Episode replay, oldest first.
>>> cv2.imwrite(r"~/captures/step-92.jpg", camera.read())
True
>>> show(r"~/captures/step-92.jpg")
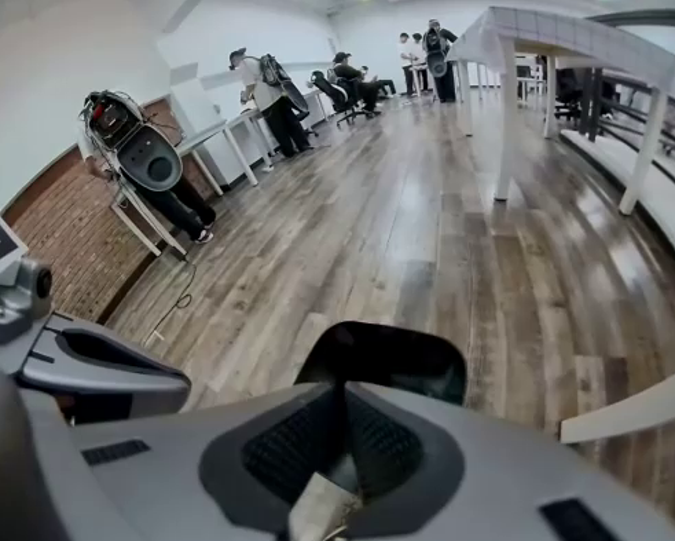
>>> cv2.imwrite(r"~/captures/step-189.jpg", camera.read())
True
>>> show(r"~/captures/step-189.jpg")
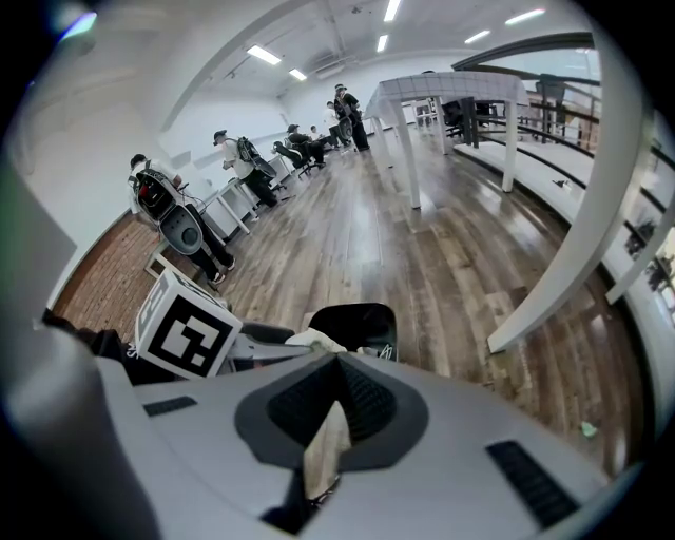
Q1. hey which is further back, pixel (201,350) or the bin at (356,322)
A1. bin at (356,322)

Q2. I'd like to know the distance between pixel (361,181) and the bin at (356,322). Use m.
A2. 1.68

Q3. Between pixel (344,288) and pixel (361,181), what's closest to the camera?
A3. pixel (344,288)

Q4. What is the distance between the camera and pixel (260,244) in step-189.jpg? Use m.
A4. 1.63

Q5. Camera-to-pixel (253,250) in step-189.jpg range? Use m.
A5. 1.62

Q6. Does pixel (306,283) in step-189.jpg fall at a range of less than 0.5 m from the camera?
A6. No.

